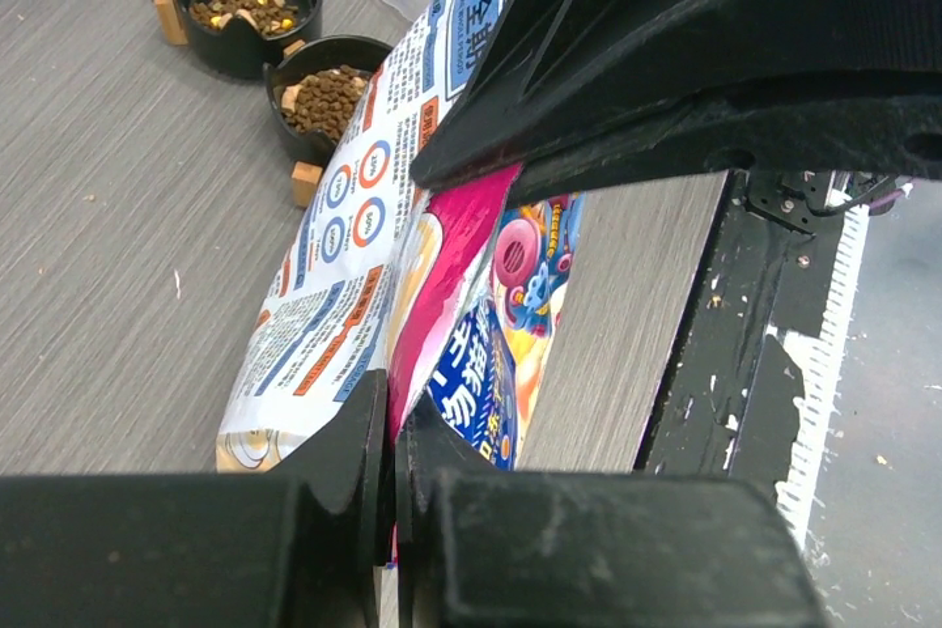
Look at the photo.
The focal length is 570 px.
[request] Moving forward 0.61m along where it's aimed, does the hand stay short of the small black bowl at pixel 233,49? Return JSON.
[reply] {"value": false}
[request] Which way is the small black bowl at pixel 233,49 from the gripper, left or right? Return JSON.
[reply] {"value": "left"}
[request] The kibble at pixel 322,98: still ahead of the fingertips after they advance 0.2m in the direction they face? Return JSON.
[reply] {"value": true}
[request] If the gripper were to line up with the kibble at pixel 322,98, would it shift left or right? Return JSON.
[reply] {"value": "left"}
